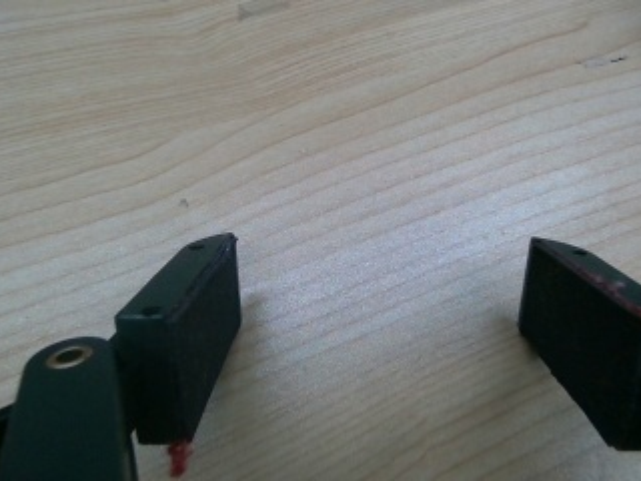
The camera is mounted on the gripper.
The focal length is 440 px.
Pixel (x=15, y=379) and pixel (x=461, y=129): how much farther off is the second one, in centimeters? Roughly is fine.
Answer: 3
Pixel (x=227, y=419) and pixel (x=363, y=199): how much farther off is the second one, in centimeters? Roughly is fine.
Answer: 3
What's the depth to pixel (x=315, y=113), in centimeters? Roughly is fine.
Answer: 14
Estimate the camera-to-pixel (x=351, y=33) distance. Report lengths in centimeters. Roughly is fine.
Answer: 16
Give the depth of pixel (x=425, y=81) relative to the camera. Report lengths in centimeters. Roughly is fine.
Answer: 15
